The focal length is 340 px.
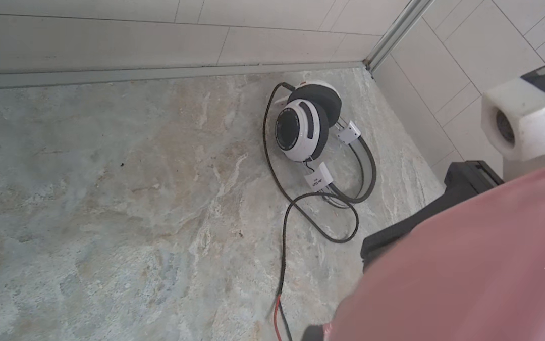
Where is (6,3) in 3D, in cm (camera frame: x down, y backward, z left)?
(-18.1, -42.7, 29.7)

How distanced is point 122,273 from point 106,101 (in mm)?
230

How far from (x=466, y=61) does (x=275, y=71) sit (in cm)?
44.1

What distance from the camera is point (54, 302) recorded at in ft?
1.276

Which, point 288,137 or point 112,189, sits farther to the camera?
point 288,137

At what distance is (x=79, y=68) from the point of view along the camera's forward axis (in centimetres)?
54.1

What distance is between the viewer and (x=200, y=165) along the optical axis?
1.731 ft

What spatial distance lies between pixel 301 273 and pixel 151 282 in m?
0.200

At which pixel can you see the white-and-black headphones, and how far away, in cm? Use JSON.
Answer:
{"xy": [305, 129], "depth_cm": 53.5}

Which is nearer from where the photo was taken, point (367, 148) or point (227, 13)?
point (227, 13)

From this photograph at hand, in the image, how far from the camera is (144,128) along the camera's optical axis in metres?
0.521

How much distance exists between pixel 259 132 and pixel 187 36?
0.188 metres

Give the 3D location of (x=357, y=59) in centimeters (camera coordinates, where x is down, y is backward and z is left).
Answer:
(-28.5, -89.3, -23.7)

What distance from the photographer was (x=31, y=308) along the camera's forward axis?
380 mm

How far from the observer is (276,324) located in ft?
1.514

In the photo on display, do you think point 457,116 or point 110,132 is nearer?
point 110,132

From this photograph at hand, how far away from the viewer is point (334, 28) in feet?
2.392

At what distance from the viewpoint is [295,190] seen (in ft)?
1.897
